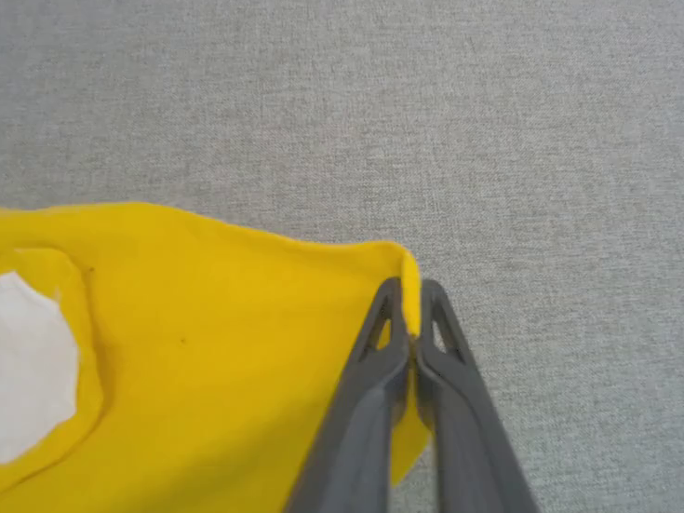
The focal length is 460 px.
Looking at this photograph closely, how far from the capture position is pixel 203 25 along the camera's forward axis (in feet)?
0.64

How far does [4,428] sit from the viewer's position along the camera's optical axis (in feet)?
0.48

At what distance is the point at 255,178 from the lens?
16.7 cm

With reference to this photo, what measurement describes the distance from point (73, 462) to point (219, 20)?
0.559ft

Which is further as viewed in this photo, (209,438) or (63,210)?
(63,210)

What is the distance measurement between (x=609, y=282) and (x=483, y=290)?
0.149ft

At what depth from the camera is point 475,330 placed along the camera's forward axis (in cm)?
14.8

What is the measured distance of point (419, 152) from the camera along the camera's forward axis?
0.17 m

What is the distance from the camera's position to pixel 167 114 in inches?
6.95

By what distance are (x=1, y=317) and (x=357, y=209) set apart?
119 millimetres

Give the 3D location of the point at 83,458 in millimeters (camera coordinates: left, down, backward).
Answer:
(78, 61, -147)

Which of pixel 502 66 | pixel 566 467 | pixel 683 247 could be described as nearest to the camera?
pixel 566 467

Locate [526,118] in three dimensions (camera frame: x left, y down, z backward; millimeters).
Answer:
(-73, -54, -172)

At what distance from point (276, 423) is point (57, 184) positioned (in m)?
0.11

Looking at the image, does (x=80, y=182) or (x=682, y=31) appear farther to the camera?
(x=682, y=31)

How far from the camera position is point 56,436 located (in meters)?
0.15

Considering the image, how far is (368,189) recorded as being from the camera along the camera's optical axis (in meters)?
0.16

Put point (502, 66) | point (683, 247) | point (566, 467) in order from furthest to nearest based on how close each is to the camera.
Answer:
point (502, 66)
point (683, 247)
point (566, 467)

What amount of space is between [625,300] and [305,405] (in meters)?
0.11

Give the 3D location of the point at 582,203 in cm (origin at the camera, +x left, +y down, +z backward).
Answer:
(-8.9, -1.9, -16.0)

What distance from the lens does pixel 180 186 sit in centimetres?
16.6

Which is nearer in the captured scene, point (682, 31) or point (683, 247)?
point (683, 247)

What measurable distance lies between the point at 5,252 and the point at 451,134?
0.16 metres
